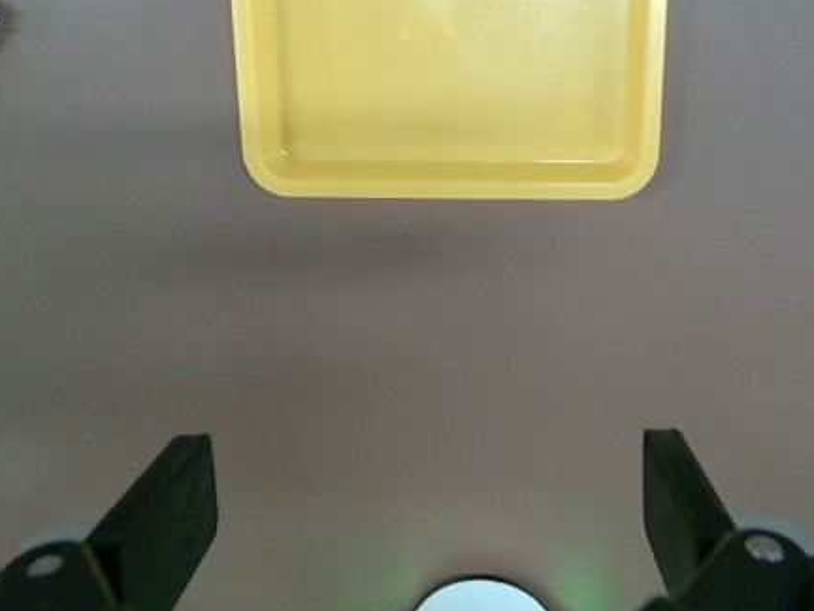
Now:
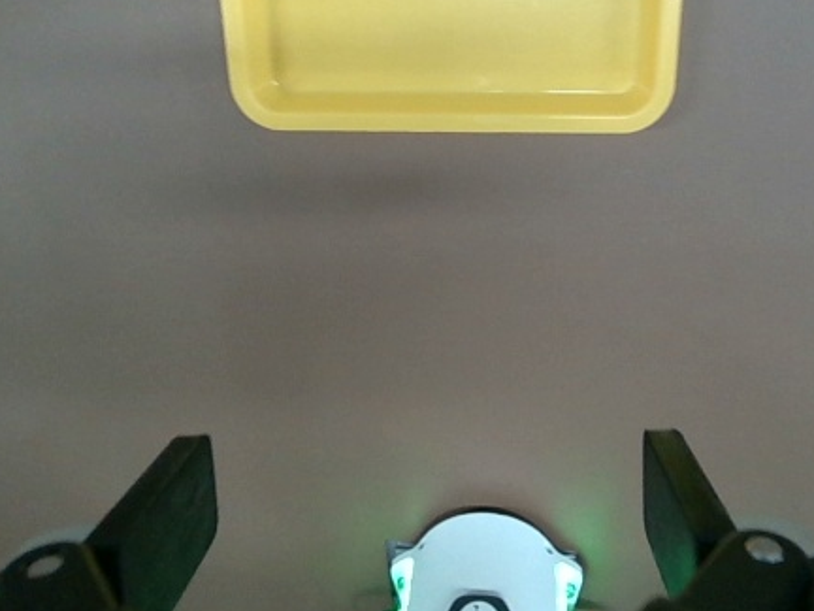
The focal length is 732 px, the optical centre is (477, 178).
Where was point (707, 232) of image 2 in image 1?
[694, 295]
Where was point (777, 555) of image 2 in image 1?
on the gripper
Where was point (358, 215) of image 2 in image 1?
[361, 279]
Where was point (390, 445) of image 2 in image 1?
[388, 510]
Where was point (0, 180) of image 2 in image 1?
[18, 243]
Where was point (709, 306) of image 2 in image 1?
[698, 367]
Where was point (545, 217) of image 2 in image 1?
[539, 280]
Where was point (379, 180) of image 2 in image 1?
[381, 244]
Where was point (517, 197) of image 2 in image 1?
[512, 260]
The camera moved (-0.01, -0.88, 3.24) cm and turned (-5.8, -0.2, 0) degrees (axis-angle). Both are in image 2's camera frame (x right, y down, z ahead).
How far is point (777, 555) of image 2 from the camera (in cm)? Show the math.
Match in image 1: it moves with the camera, so can't triangulate
Depth by eye ≈ 10.1 cm
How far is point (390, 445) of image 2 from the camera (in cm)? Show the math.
Match in image 1: (388, 510)
Lens distortion: small
Without the rotation = (388, 510) rotated by (5.8, 0.2, 0) degrees = (394, 424)
Disparity in y = 424 − 445 = -21 px
Pixels from centre = 424 − 178 = 246 px
Depth = (focal length × move down − pixels from centre × move ahead) ÷ disparity = (732 × (-0.88) − 246 × 3.24) ÷ (-21) = (-644.16 − 797.04) ÷ (-21) = -1441.2 ÷ (-21) = 68.6 cm
